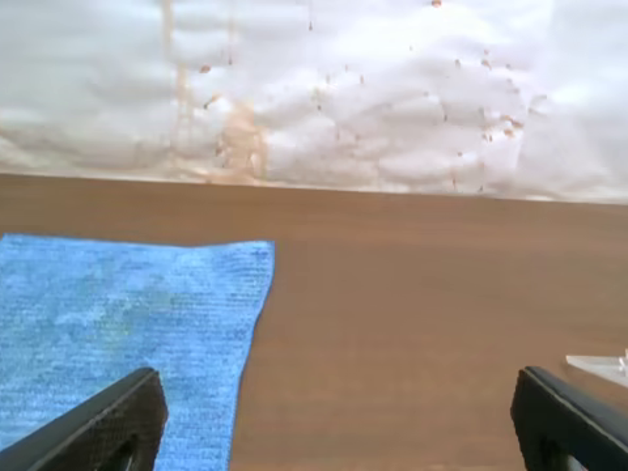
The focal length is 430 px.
Between the spot at 297,304 and the spot at 34,153, which is at greater depth?
The spot at 34,153
What's the depth of the spot at 66,353 in this frame, in centimeters? A rough figure will do. Don't use digits.
Thirty-three centimetres
Depth of the spot at 230,127 from the viewer, in centimeters? A rough figure will do. Don't use digits.
Fifty-nine centimetres
Is it the spot at 569,114 or the spot at 270,436 that's closer to the camera?
The spot at 270,436
how far the spot at 66,353 from the spot at 569,114
Measure in centimeters. A rough figure will do. Don't use digits.
Sixty-four centimetres
Camera-to-spot at 368,423 range, in centimeters? A rough figure will do. Don't use digits.
Twenty-eight centimetres
